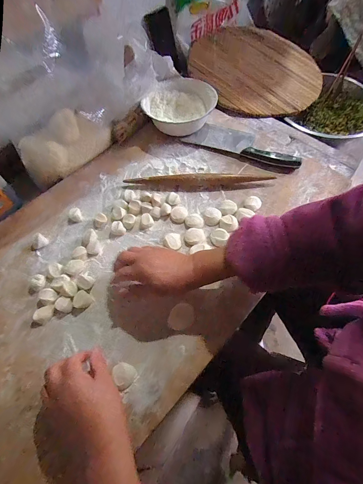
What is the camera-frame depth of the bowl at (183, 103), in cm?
61.9
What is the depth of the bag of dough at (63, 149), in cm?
55.6
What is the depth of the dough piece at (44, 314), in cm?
41.5
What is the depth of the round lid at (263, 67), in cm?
73.8
